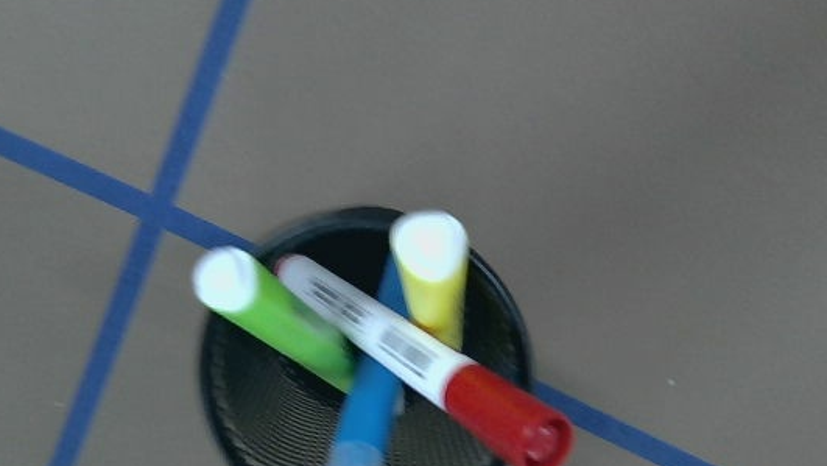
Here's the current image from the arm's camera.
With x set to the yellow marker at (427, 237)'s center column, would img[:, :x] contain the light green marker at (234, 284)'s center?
yes
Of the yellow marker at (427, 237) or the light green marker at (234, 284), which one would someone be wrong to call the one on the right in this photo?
the light green marker
